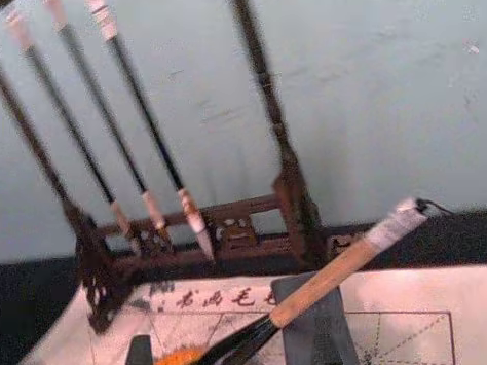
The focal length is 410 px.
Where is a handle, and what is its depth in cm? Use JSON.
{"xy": [406, 218], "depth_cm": 21.7}
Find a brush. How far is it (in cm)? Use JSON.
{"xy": [223, 360], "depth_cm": 28.9}
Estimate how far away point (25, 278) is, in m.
0.707
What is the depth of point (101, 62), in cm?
47.8
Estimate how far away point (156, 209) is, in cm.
39.5
